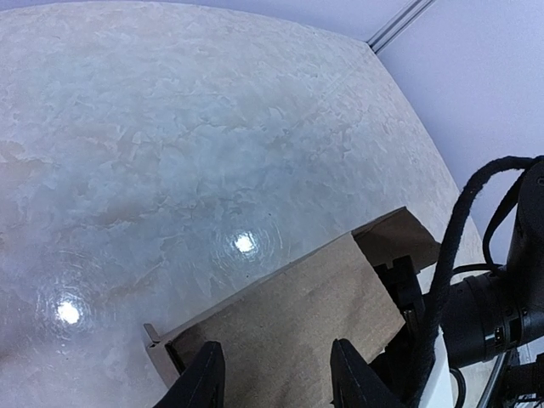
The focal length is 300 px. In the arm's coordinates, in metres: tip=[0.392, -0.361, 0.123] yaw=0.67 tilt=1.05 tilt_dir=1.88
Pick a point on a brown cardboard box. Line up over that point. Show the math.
Brown cardboard box: pixel (276, 329)
Where the gripper would land: (254, 353)
Gap right in the picture ≈ 0.009 m
Gap up in the picture ≈ 0.010 m
Picture right, in the arm's axes = (cos(yaw), sin(yaw)) = (cos(0.67), sin(0.67)) = (0.784, 0.621)
Picture up, in the arm's axes = (-sin(yaw), cos(yaw)) = (-0.621, 0.784)
Move = gap right × picture right + gap up × picture up = 0.009 × (0.784, 0.621) + 0.010 × (-0.621, 0.784) = (0.001, 0.013) m
New position = tip + move = (0.392, -0.361) + (0.001, 0.013) = (0.393, -0.348) m
Length of the move = √(0.001² + 0.013²) = 0.013 m
Lined up before the move (within 0.02 m)? 0.013 < 0.02, so yes
